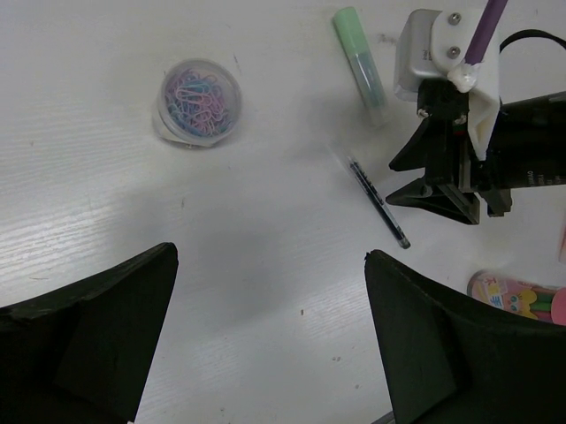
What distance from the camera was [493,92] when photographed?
0.547 feet

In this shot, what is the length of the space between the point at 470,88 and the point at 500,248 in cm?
34.4

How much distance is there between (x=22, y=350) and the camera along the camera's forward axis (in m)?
0.063

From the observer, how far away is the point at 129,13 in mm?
276

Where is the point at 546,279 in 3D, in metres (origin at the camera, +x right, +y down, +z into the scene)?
(0.358, 0.088, 0.467)

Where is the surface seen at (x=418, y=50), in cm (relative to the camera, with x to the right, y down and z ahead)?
(6.7, -8.1, 17.0)

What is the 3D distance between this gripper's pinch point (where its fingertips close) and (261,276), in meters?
0.171

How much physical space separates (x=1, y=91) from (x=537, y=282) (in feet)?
1.996

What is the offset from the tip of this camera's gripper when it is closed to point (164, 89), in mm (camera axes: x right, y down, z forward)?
(-75, -103, 87)

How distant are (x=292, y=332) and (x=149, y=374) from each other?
0.417ft

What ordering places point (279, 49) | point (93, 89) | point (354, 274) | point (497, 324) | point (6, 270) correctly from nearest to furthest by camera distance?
point (497, 324) → point (6, 270) → point (93, 89) → point (279, 49) → point (354, 274)

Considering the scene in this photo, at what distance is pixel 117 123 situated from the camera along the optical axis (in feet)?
0.891

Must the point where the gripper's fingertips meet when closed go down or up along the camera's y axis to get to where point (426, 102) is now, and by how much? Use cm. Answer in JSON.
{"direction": "up", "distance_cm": 7.3}

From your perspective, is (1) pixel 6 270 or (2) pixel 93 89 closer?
(1) pixel 6 270

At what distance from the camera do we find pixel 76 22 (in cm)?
26.2

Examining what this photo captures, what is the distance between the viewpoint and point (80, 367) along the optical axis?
8.1cm

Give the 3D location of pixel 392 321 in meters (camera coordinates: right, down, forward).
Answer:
(0.035, 0.034, 0.112)

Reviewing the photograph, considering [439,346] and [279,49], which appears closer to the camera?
[439,346]

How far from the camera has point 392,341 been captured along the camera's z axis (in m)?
0.112

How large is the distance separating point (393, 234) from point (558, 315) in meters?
0.164

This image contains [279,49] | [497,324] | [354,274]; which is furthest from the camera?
[354,274]

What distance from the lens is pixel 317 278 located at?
0.337m

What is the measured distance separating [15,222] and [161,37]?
0.181 m

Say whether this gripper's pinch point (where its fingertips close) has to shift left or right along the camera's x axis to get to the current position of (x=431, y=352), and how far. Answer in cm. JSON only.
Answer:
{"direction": "right", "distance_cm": 4.2}

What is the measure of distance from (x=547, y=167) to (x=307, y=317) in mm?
225

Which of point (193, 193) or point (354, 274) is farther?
point (354, 274)

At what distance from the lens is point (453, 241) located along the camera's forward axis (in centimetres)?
40.3
